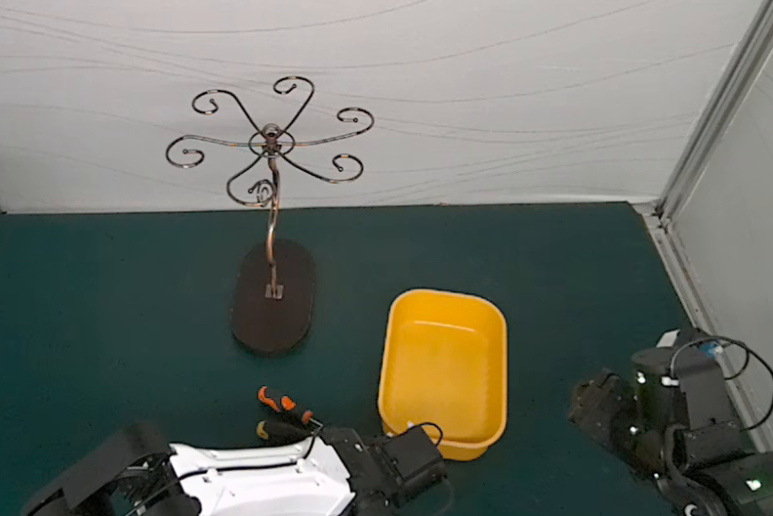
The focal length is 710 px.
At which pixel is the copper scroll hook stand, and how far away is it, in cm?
(256, 183), 79.8 cm
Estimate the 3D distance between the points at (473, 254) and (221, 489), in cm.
77.8
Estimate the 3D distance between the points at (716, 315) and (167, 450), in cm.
99.9
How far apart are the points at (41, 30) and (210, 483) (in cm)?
75.9
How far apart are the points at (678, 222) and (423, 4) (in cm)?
63.5
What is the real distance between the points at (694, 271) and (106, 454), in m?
1.081
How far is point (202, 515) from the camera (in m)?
0.486
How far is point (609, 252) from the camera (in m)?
1.196
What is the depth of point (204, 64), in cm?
105.2
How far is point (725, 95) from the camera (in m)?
1.072
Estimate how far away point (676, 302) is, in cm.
112.3
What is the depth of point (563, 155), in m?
1.207
